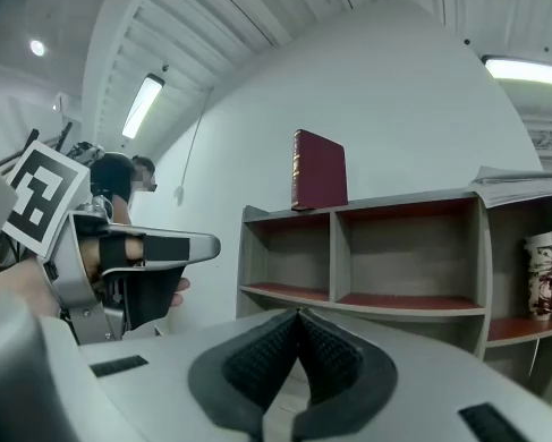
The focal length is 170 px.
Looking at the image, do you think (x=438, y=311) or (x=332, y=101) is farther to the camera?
(x=332, y=101)

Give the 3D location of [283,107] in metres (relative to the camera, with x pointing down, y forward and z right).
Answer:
(-0.578, 0.780, 0.024)

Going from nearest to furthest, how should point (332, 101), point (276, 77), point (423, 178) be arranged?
point (423, 178)
point (332, 101)
point (276, 77)

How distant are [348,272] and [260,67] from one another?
1.510m

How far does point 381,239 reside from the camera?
39.0 cm

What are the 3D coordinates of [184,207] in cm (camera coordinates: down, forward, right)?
(-9.6, 122.6, -68.2)

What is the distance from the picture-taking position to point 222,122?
1155 millimetres

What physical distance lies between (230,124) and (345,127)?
825 mm

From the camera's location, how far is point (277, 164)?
71.7 centimetres

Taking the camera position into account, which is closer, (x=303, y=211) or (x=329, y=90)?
(x=303, y=211)

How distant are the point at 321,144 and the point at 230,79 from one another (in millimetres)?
1529

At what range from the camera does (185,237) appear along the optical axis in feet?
0.452

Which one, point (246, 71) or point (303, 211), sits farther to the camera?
point (246, 71)

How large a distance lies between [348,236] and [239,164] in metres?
0.691

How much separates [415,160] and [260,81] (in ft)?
3.712

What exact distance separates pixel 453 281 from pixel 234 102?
154.2cm

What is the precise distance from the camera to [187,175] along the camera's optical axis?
1.319 meters

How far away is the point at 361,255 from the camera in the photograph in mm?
416

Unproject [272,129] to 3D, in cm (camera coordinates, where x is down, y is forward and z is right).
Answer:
(-44.6, 78.7, -2.6)

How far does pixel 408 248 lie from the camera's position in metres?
0.343

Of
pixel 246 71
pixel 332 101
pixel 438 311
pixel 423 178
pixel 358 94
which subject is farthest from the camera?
pixel 246 71

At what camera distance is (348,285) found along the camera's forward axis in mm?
403

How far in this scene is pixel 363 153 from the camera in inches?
19.11
